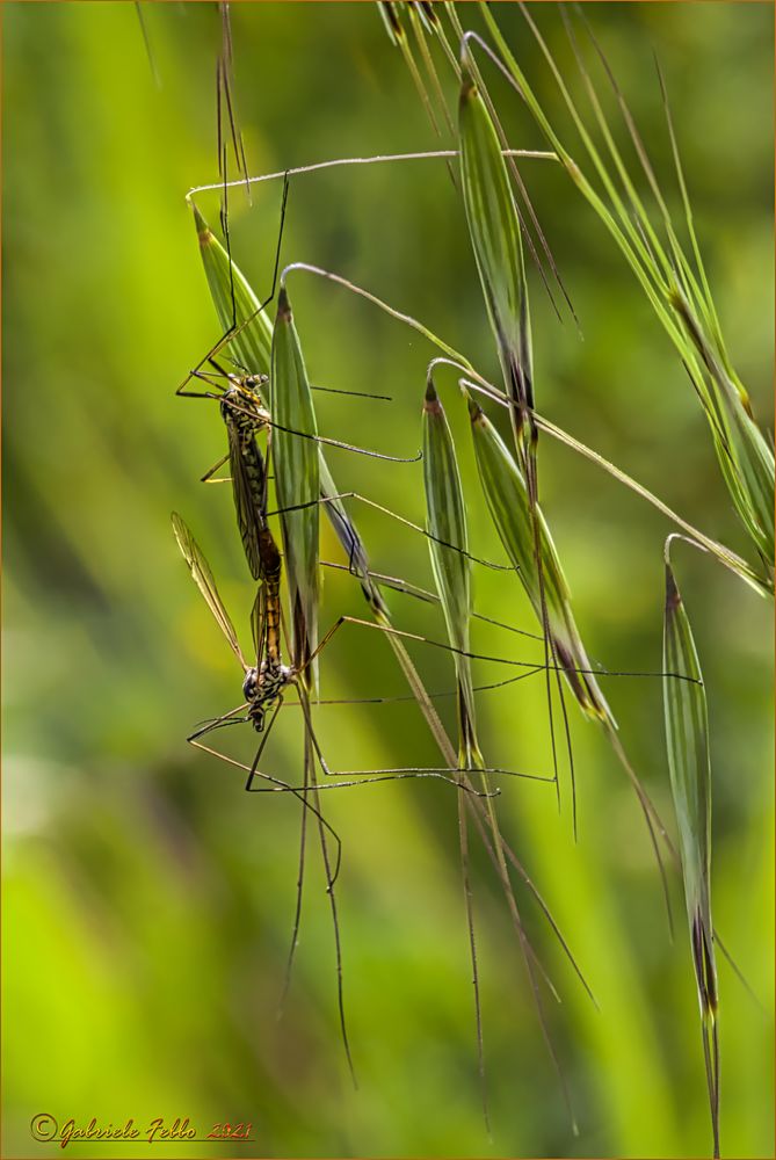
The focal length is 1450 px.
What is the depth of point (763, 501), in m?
0.081
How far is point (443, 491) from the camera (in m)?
0.083
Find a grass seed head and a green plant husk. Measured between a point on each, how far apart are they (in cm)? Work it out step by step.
Grass seed head: pixel (497, 239), depth: about 7.8 cm
Green plant husk: pixel (260, 362), depth: about 9.4 cm
Gap in the image plane: about 1.5 cm
Depth gap = 9.4 - 7.8 = 1.6 cm
Distance = sqrt(gap in the image plane^2 + depth gap^2) = sqrt(1.5^2 + 1.6^2) = 2.2 cm
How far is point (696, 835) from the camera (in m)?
0.082
